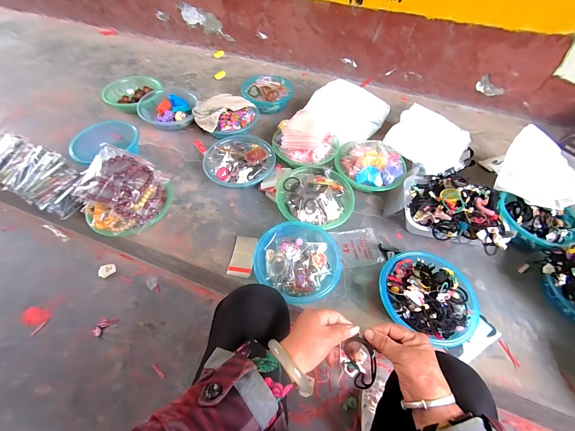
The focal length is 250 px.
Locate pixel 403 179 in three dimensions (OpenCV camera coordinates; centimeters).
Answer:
(38.2, -11.7, 83.0)

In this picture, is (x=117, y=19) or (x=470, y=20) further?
(x=117, y=19)

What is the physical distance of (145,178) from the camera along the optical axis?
28.07 inches

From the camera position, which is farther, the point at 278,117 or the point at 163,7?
the point at 163,7

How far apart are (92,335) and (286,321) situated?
0.696 metres

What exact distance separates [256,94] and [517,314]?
1150 mm

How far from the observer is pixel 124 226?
69.1 centimetres

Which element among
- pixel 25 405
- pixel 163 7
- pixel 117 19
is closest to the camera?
pixel 25 405

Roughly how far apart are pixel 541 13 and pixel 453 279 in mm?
1116

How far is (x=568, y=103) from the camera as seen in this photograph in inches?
43.61

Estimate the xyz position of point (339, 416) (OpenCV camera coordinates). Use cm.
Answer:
(14.0, 54.1, 67.9)

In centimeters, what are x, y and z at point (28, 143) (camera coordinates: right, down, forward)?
(-85.2, -23.7, 83.0)

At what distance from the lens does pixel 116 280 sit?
87.2 centimetres

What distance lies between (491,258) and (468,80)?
0.888 m

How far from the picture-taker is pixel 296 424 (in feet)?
2.156

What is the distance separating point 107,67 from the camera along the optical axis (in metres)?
1.291

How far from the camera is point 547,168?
79.5cm

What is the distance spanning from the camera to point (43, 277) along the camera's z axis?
844 mm

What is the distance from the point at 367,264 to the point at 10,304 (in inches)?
43.84

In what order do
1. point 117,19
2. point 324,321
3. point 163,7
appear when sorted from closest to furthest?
point 324,321
point 163,7
point 117,19

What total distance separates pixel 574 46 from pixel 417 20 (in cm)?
58.6

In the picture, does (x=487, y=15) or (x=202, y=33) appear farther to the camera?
(x=202, y=33)

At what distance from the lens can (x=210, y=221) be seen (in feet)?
2.604
